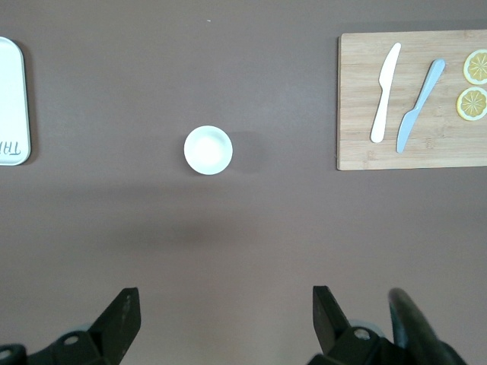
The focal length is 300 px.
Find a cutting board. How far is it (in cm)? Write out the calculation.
Location: (444, 140)
Edge pixels: (410, 32), (413, 167)
Size in pixels = √((413 - 410)² + (167 - 32)²) = 135 px
Actual size ≈ 23.8 cm
Depth = focal length · actual size / size in pixels = 300 · 23.8 / 135 = 52.9 cm
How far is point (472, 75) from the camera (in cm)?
51.9
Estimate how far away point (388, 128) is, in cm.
53.0
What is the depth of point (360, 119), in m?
0.526
